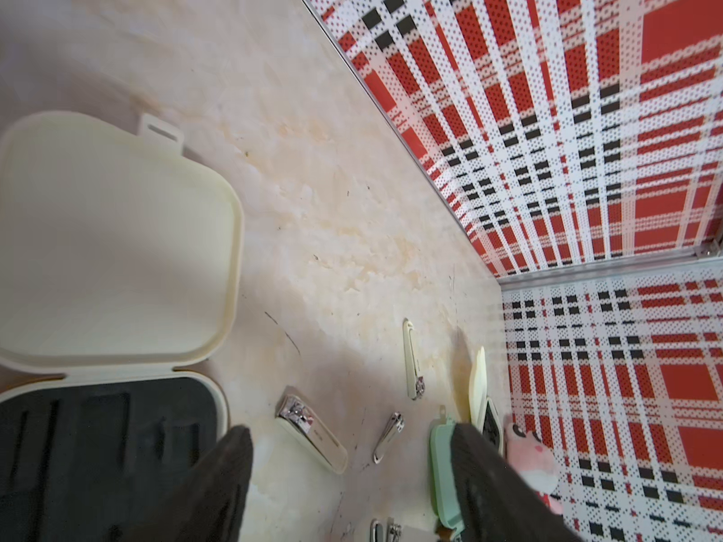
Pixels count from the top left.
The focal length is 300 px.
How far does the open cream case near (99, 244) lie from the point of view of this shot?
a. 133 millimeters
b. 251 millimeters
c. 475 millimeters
a. 133 millimeters
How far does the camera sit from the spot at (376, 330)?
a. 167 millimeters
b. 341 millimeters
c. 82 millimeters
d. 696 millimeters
b. 341 millimeters
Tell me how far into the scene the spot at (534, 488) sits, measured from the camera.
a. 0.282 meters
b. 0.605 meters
b. 0.605 meters
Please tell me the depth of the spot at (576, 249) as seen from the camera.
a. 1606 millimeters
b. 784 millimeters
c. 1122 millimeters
b. 784 millimeters
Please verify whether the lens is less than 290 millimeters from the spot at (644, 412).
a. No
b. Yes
a. No
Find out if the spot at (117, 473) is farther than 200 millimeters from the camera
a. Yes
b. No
b. No
